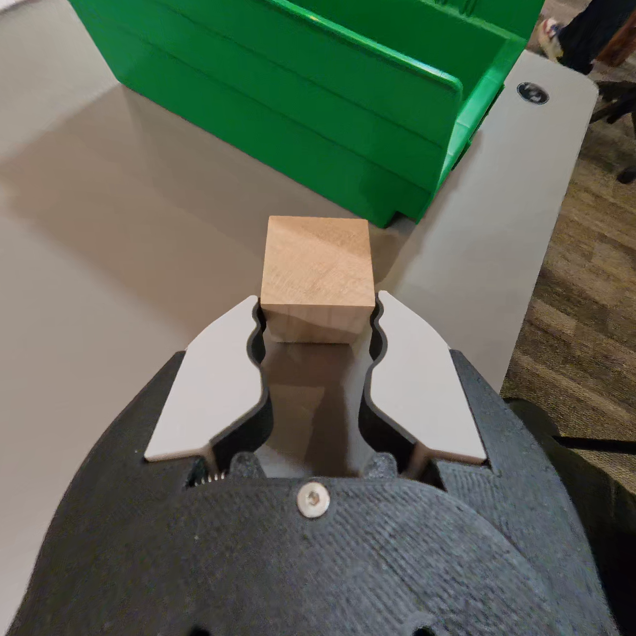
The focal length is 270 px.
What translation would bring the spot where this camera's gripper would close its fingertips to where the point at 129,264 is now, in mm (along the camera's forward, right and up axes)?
(31, -122, 25)

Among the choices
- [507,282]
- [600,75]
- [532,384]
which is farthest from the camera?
[600,75]

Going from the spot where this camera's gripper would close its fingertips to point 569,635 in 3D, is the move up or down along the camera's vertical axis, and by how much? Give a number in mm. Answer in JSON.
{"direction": "down", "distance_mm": 53}

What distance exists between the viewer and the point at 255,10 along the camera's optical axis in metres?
0.120

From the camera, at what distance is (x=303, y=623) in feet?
0.122

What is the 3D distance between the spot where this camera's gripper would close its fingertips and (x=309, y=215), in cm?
9.0

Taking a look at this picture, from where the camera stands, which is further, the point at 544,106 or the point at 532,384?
the point at 532,384

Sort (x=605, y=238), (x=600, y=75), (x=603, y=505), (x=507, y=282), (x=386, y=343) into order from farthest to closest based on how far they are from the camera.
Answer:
(x=600, y=75)
(x=605, y=238)
(x=603, y=505)
(x=507, y=282)
(x=386, y=343)

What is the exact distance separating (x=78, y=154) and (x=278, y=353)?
21.7 centimetres

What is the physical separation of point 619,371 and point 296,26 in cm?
142.5

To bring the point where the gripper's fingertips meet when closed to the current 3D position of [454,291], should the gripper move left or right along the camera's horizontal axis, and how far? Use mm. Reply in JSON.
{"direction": "right", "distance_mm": 99}

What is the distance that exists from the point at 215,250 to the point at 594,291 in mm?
1487

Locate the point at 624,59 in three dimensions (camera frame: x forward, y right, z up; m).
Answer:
(1.630, 1.872, 1.577)

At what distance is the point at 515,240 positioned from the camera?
0.695 feet

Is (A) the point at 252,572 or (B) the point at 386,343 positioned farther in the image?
(B) the point at 386,343

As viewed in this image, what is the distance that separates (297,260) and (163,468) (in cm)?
9.2

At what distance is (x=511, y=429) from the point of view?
66mm

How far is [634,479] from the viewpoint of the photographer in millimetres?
839

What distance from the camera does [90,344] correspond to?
0.155 metres

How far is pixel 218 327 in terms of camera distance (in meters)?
0.103

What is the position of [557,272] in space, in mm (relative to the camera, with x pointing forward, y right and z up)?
(1093, 982, 185)

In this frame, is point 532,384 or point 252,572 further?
point 532,384

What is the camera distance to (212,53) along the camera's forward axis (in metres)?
0.152

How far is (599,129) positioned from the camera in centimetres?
145.1

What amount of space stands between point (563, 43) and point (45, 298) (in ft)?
8.238

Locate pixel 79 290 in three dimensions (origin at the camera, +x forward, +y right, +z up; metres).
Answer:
(0.166, -0.148, 0.017)

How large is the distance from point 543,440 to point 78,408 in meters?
0.378
